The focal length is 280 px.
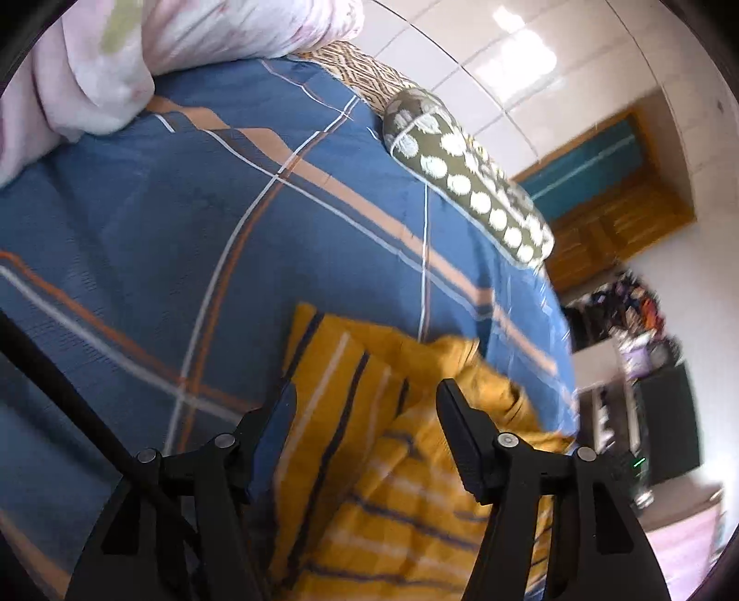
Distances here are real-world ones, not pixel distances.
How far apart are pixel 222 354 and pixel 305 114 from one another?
0.981 ft

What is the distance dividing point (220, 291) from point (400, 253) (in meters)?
0.19

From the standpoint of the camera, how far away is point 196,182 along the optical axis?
0.542 feet

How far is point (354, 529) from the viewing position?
0.11 meters

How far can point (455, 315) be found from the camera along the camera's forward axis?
0.31 meters

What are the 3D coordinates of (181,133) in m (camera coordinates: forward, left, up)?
(0.165, 0.156, 0.147)

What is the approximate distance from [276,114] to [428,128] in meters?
0.21

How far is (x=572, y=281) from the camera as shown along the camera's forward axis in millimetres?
2131

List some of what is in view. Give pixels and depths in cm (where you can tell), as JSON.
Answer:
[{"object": "blue plaid bedspread", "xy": [185, 259], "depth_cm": 14.6}, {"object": "wooden door", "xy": [614, 204]}, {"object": "pink floral duvet", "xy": [116, 60]}, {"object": "small mustard-yellow sweater", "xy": [370, 453], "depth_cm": 14.9}]

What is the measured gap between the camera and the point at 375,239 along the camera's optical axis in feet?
0.90

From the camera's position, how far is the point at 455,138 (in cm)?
34.9

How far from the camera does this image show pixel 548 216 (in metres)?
2.71

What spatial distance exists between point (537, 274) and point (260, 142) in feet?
2.32

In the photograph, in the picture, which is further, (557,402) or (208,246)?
(557,402)

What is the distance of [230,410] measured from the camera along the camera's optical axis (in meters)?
0.13

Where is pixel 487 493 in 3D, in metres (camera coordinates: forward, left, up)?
(0.062, -0.033, -0.051)

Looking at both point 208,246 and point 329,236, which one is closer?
point 208,246

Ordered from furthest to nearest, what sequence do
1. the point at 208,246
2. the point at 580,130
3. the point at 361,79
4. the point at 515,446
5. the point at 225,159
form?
the point at 580,130 → the point at 361,79 → the point at 225,159 → the point at 208,246 → the point at 515,446
